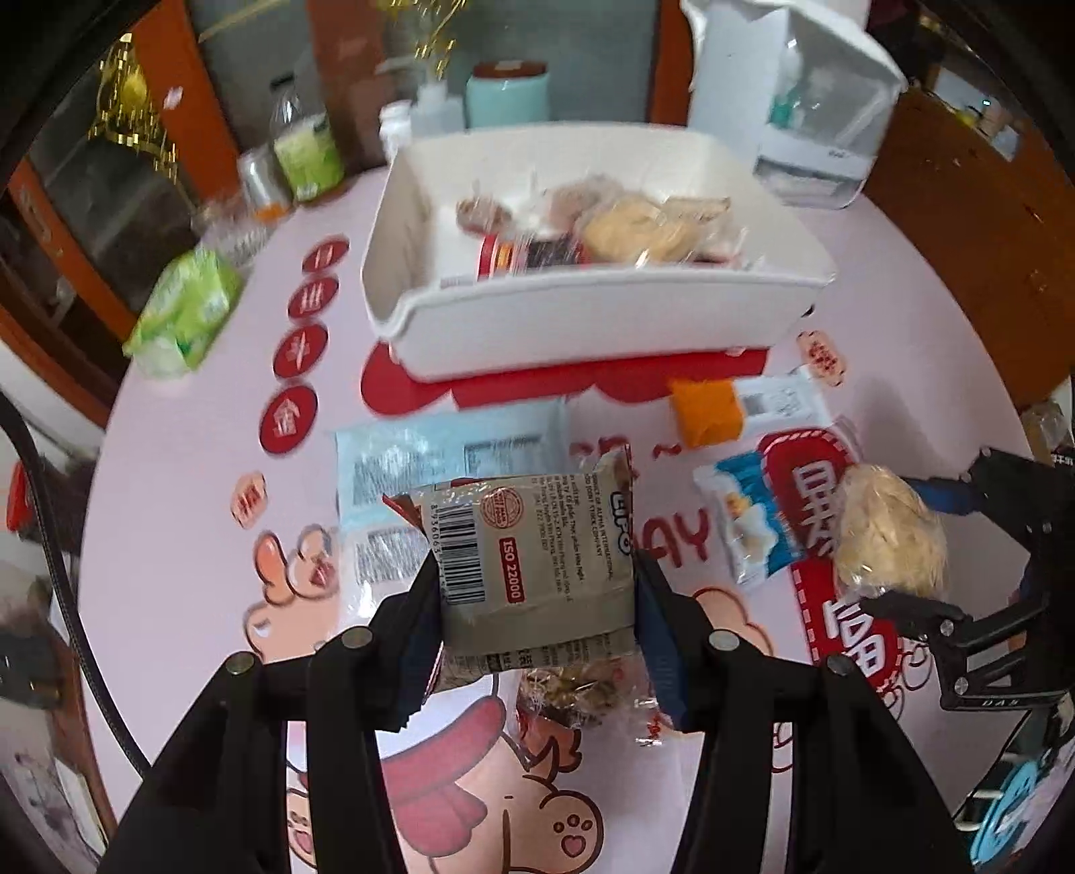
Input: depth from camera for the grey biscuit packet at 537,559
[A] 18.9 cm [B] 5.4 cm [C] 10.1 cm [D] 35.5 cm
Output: [C]
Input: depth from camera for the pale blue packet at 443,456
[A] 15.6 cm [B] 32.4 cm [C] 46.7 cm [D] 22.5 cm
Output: [D]
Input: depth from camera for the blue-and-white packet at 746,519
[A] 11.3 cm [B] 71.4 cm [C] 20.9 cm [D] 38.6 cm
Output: [C]
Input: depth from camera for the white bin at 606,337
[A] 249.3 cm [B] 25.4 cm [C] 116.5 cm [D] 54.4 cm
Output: [B]
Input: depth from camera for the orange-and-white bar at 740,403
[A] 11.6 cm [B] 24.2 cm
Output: [B]
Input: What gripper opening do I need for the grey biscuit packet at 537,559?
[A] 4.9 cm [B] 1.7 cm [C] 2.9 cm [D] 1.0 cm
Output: [A]
